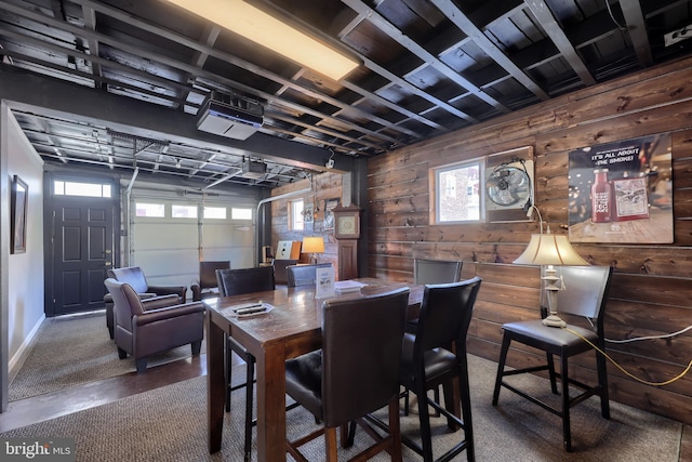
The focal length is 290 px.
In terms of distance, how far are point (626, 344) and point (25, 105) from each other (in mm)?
5062

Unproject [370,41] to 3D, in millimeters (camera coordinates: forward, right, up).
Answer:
(2082, 173, 1347)

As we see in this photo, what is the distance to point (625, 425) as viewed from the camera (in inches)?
80.8

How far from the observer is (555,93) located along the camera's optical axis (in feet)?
8.76

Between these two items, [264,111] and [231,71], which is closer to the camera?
[231,71]

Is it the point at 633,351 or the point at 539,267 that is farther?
the point at 539,267

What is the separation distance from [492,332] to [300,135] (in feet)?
10.2

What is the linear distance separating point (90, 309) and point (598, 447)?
714 cm

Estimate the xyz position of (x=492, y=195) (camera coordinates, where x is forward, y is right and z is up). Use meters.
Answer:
(3.14, 1.57, 0.38)

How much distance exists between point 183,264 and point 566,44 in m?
7.27

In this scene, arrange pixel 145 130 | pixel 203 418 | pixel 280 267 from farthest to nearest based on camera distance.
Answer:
1. pixel 280 267
2. pixel 145 130
3. pixel 203 418

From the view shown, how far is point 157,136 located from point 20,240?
2044 millimetres

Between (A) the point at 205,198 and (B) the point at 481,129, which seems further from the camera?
(A) the point at 205,198

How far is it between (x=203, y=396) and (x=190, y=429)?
18.2 inches

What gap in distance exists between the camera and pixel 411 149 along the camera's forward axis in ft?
13.0

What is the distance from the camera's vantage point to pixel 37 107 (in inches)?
90.5

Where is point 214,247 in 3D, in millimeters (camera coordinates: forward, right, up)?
(7129, -3203, -395)

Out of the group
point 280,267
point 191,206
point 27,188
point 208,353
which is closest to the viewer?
point 208,353

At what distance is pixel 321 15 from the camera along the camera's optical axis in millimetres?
1836

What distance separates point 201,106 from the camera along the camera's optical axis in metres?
2.72

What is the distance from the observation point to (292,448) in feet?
4.66

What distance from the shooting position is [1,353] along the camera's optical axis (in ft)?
7.34

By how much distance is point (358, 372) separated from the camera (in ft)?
4.24
